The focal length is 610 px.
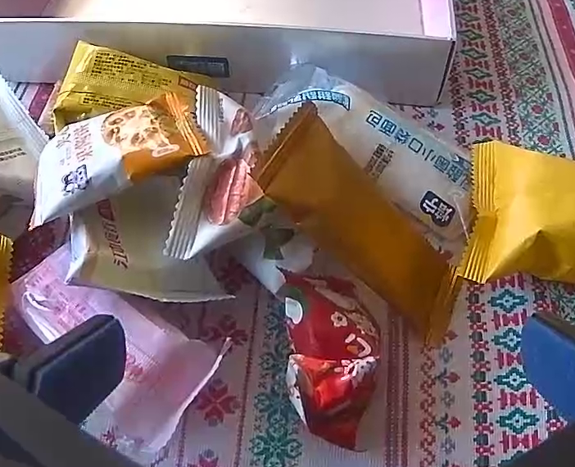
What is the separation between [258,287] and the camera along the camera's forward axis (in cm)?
25.5

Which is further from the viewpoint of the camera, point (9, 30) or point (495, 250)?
point (9, 30)

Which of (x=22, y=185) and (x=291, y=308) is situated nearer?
(x=291, y=308)

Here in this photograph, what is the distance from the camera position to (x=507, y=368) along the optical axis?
0.234m

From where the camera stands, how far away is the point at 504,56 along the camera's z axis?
0.337 meters

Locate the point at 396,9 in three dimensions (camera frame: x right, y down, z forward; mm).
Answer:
(67, -138, 354)

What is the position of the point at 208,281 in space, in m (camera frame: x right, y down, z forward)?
(-0.031, 0.019, 0.238)

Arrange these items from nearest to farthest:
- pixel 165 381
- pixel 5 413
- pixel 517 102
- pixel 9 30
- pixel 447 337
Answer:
pixel 5 413
pixel 165 381
pixel 447 337
pixel 9 30
pixel 517 102

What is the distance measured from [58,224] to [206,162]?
0.326ft

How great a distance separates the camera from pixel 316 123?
225 millimetres

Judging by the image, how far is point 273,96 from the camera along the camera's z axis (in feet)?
1.004

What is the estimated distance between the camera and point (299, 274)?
0.225 meters

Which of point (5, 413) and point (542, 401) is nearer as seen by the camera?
point (5, 413)

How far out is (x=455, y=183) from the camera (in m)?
0.261

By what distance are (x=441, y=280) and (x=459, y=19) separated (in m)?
0.191

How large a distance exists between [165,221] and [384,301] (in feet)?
0.313

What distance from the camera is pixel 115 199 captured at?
0.234 meters

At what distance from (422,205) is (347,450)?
0.366 feet

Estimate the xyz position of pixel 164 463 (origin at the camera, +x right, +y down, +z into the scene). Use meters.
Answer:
(-0.047, 0.086, 0.214)

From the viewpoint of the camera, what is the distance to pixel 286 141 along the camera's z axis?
0.712 feet

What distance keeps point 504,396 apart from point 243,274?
4.69 inches

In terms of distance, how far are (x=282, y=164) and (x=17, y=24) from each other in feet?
0.580

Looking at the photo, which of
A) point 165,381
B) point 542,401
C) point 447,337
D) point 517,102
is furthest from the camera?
point 517,102
